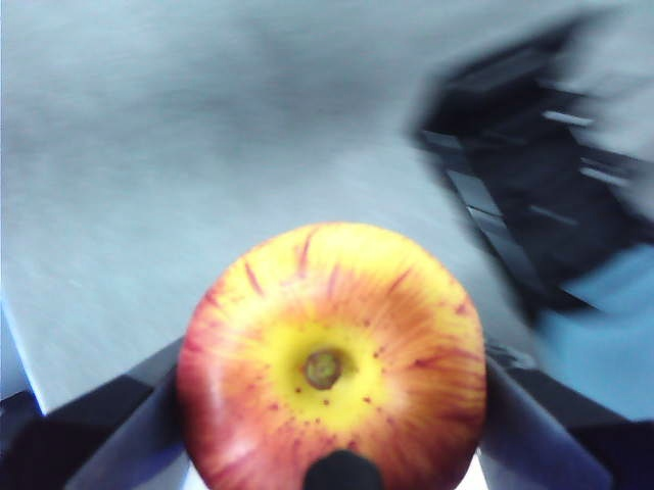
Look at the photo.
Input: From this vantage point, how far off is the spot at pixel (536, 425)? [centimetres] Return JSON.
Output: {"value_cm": 9.1}
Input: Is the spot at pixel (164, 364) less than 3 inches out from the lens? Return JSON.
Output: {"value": false}
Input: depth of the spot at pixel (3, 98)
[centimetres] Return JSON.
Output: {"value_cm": 32.0}
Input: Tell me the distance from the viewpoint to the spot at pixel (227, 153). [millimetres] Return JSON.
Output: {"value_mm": 325}
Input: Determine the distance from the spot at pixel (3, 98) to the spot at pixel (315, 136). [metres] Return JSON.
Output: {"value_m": 0.218}
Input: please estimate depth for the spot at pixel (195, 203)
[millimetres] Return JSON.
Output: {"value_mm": 315}
